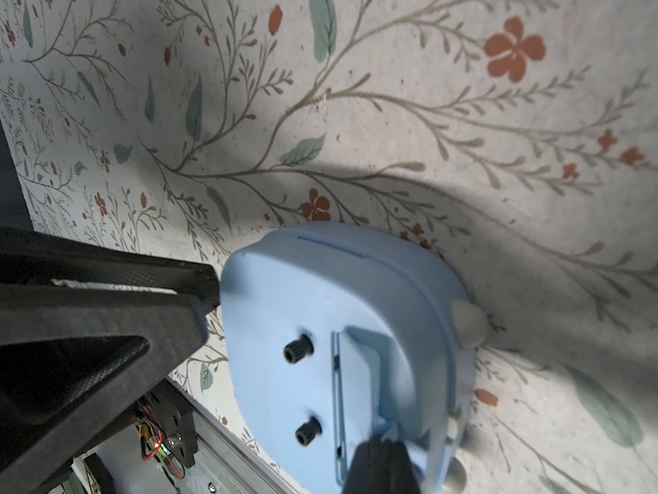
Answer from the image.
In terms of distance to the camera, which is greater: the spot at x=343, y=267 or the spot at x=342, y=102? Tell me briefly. The more distant is the spot at x=342, y=102.
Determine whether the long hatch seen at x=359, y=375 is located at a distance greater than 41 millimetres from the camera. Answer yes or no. yes
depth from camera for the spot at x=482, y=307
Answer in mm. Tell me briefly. Roughly 112 millimetres from the viewpoint.
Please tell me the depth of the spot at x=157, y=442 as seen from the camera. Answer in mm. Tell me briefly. It's 373 millimetres away.
